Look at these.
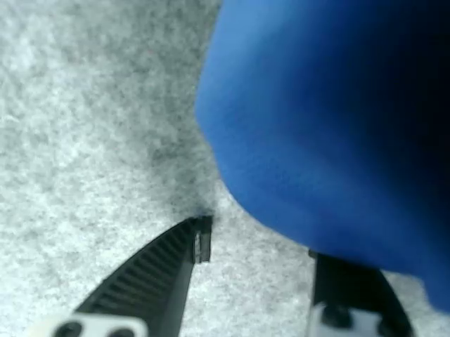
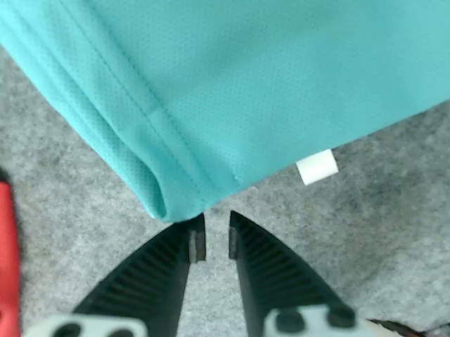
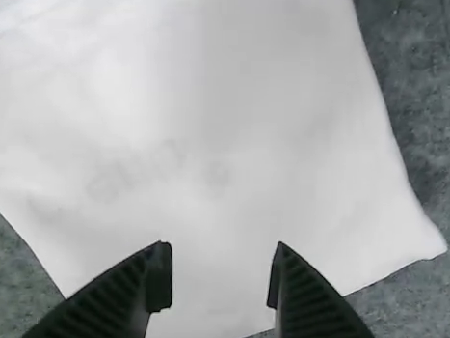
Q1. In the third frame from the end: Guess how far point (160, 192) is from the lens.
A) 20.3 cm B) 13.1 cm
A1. B)

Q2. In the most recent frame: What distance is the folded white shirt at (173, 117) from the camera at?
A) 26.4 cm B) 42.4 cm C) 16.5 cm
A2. C)

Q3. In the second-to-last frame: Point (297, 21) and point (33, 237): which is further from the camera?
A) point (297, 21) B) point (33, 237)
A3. B)

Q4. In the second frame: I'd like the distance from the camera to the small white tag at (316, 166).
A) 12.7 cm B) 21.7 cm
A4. A)

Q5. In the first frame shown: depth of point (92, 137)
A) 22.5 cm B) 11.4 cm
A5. B)

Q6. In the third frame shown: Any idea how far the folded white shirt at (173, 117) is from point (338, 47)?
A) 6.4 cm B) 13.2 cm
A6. A)

